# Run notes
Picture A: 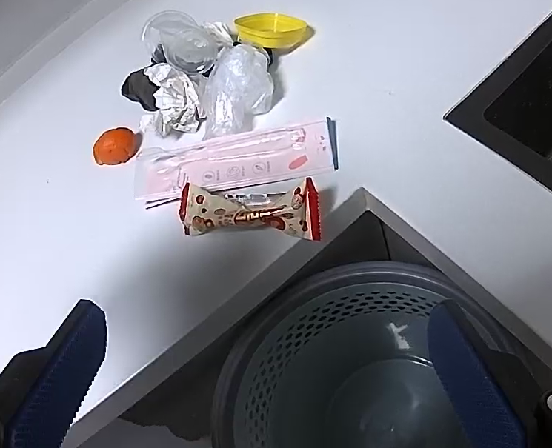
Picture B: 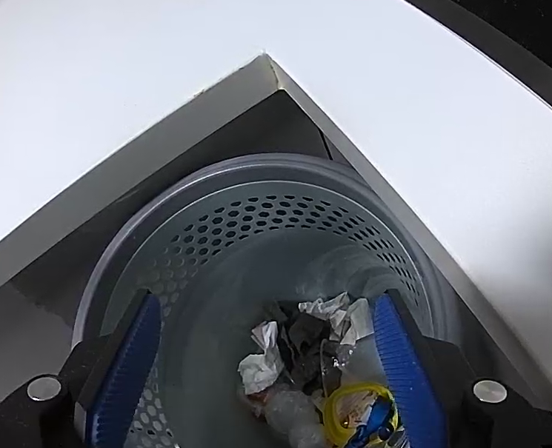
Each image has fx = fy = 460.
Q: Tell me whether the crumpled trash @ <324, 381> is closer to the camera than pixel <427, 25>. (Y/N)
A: N
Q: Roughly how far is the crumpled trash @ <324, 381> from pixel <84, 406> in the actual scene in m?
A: About 0.393m
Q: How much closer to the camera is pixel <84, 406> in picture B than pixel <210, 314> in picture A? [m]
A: 0.268m
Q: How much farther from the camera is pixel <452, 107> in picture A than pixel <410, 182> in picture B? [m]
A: 0.162m
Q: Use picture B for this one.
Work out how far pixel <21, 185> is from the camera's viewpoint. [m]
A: About 0.300m
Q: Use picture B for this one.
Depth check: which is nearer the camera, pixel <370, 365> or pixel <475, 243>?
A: Pixel <475, 243>
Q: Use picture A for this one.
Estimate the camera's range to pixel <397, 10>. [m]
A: About 0.456m
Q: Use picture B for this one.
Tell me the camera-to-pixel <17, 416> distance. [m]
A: About 0.066m
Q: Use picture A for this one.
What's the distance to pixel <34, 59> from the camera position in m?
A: About 0.654m
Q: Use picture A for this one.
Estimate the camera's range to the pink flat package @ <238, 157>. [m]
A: About 0.413m
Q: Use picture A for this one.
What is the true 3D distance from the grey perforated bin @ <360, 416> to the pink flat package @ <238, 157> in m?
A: About 0.354m
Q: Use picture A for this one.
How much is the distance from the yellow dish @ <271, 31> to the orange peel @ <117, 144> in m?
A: About 0.211m
